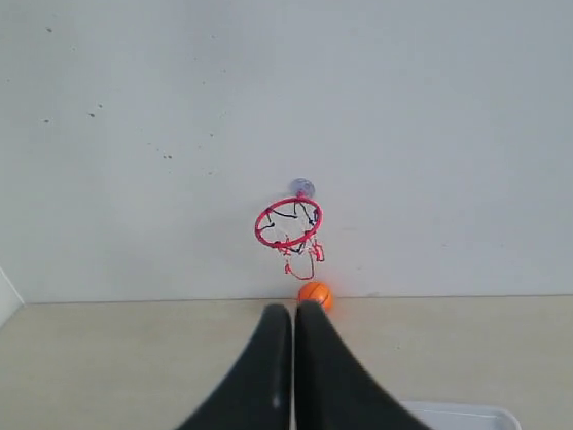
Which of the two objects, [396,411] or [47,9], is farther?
[47,9]

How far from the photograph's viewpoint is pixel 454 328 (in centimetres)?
78.7

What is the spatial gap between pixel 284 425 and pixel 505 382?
2.324 feet

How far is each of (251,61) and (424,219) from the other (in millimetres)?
343

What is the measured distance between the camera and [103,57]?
2.440 feet

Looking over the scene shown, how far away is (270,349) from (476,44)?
1.962ft

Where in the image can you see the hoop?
(289, 224)

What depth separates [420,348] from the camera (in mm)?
773

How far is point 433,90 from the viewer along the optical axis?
642mm

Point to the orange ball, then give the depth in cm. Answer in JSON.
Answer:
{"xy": [315, 294], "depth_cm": 86.5}

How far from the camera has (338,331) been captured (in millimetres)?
846

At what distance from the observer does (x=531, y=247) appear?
2.433ft

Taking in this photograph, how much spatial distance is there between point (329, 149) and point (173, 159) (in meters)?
0.263

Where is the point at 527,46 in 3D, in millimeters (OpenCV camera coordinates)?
(278, -195, 585)

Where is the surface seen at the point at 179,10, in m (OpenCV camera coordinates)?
(-0.141, -0.270, 0.670)

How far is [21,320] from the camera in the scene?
3.747 ft

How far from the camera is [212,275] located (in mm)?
968

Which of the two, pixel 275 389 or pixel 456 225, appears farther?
pixel 456 225

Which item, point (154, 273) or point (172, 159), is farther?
point (154, 273)
